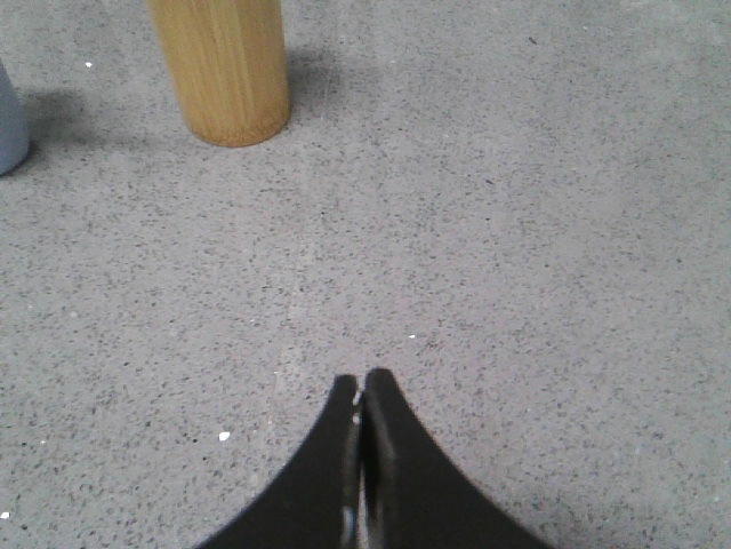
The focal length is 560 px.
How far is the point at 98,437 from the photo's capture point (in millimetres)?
280

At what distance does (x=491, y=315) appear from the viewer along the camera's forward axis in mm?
326

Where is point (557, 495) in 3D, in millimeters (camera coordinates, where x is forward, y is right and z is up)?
(268, 93, -111)

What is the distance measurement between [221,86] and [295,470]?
315 mm

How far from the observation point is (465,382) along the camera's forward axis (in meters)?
0.301

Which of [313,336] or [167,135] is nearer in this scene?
[313,336]

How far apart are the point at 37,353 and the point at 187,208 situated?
121mm

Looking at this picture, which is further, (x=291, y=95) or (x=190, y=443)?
(x=291, y=95)

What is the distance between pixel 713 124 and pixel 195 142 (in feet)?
1.265

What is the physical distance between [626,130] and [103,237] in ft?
1.225

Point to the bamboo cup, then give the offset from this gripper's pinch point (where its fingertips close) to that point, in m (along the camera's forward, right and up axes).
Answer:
(223, 69), offset (0.225, -0.087, 0.148)

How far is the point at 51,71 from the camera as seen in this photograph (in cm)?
44.5

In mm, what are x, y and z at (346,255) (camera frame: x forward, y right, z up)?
(348, -9, 3)

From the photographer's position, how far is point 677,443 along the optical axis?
284 millimetres

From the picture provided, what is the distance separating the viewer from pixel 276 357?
30.7cm

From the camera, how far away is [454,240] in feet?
1.172

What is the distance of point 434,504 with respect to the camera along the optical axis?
0.069 m

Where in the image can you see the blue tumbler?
[10, 125]

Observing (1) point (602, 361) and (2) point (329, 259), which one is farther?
(2) point (329, 259)
